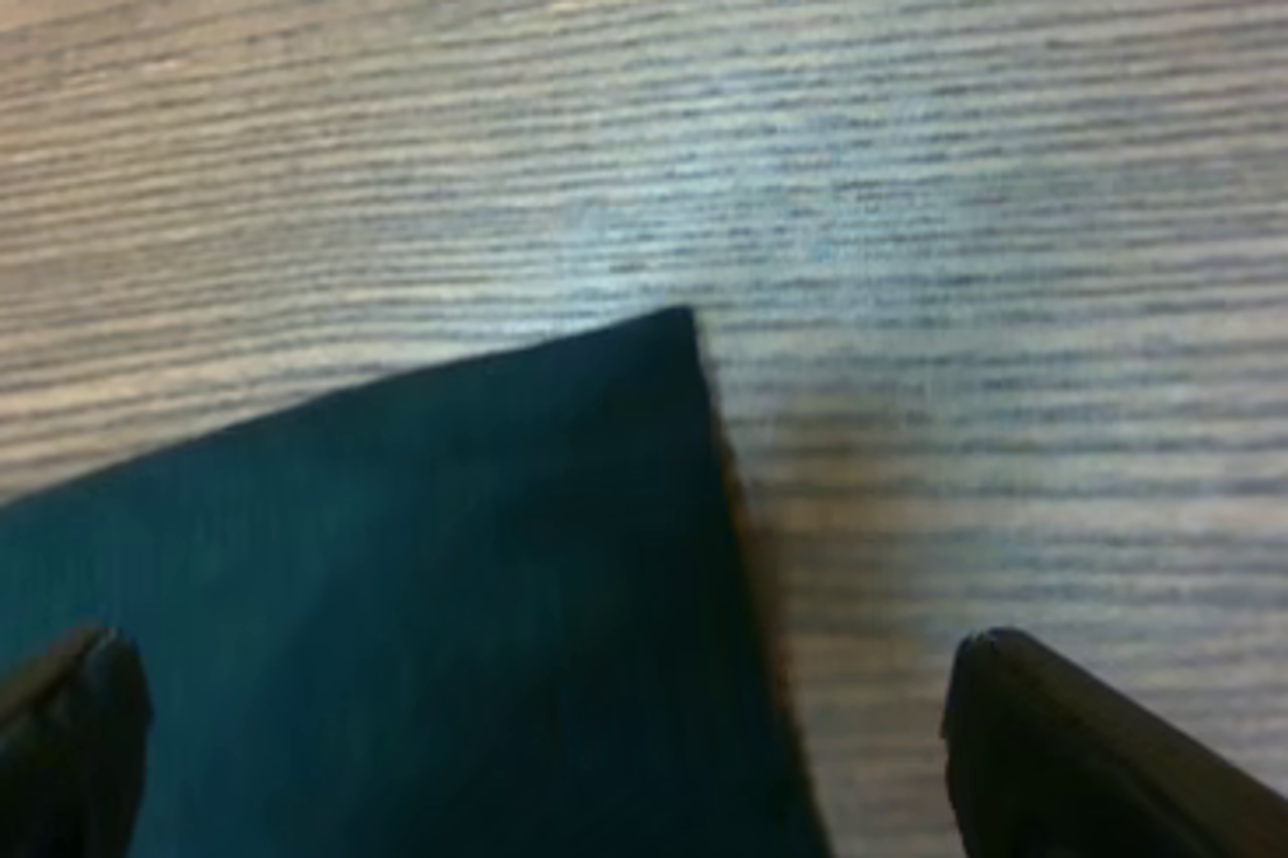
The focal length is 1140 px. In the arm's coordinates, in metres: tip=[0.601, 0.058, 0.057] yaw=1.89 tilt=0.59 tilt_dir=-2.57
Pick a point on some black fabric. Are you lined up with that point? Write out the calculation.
Black fabric: pixel (418, 579)
Going straight down, the gripper lands at: (614, 594)
Gap right in the picture ≈ -0.027 m
Gap up in the picture ≈ 0.002 m
Picture right, in the arm's axes = (cos(yaw), sin(yaw)) = (cos(1.89), sin(1.89)) = (-0.314, 0.949)
Picture up, in the arm's axes = (-sin(yaw), cos(yaw)) = (-0.949, -0.314)
Move = gap right * picture right + gap up * picture up = -0.027 * (-0.314, 0.949) + 0.002 * (-0.949, -0.314) = (0.007, -0.026) m
Target = tip + move = (0.601, 0.058) + (0.007, -0.026) = (0.608, 0.032) m
Length of the move = sqrt(0.007^2 + (-0.026)^2) = 0.027 m
Lined up (within 0.02 m)? 0.027 >= 0.02, so no
